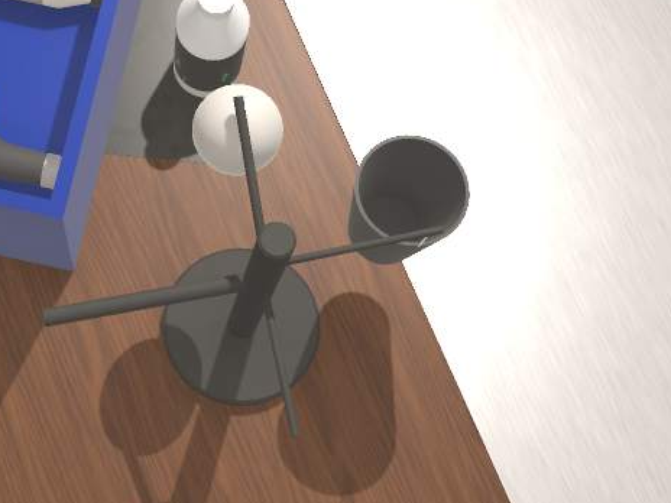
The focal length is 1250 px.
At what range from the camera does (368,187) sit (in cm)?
100.8

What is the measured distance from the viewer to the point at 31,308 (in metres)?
1.071

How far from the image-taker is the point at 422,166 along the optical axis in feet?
3.220

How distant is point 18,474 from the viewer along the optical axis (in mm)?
1035

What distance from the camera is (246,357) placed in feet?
3.528

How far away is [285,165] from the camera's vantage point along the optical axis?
44.83 inches
